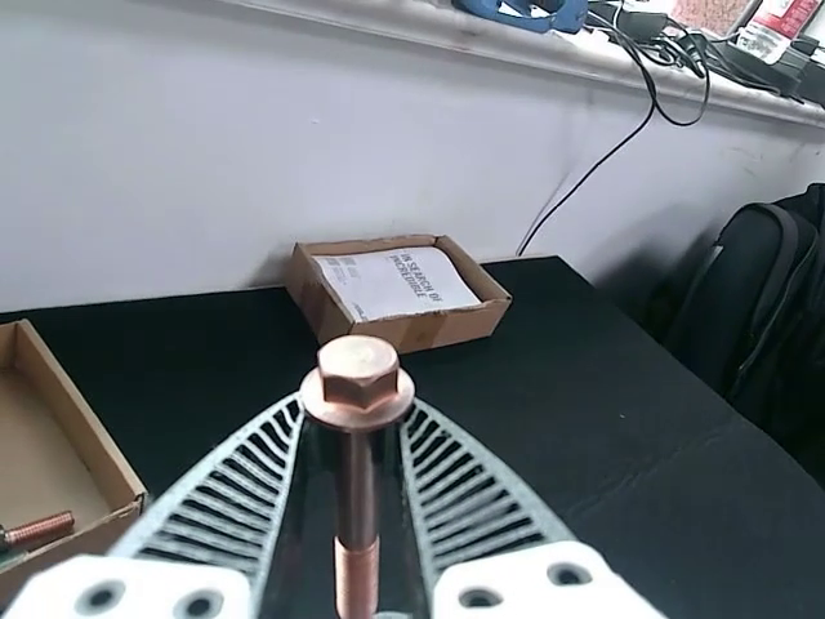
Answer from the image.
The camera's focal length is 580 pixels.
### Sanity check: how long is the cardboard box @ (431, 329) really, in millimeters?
197

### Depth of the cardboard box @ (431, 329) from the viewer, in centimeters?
51.9

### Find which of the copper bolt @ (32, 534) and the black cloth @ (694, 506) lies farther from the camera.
black cloth

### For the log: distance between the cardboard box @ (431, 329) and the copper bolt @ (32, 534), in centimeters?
32.2

